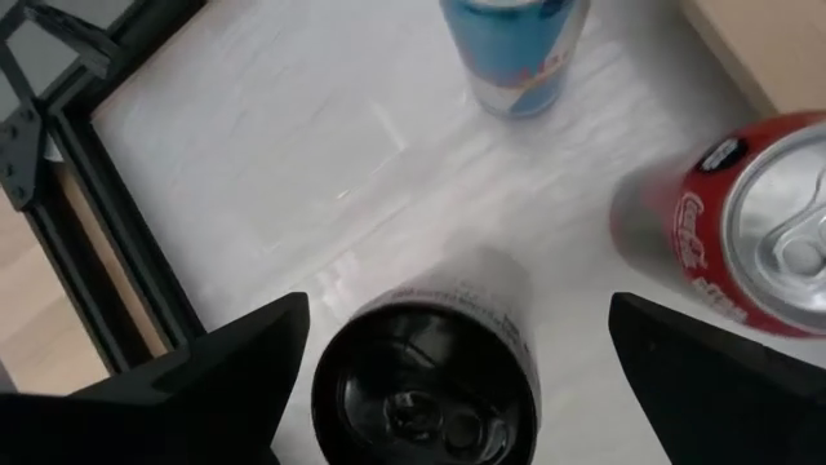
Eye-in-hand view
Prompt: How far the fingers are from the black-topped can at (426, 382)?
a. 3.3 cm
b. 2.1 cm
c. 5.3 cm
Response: b. 2.1 cm

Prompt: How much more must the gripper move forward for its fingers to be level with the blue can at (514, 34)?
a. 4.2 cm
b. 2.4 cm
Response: a. 4.2 cm

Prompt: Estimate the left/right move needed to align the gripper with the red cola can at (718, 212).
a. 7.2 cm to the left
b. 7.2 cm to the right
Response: b. 7.2 cm to the right

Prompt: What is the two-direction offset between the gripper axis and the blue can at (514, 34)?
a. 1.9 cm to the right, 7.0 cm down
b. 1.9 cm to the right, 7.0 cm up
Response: b. 1.9 cm to the right, 7.0 cm up

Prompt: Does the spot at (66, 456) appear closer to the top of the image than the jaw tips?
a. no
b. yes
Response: a. no

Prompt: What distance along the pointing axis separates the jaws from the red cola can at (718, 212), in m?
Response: 0.011 m

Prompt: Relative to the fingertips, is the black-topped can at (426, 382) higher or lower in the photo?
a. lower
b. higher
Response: a. lower

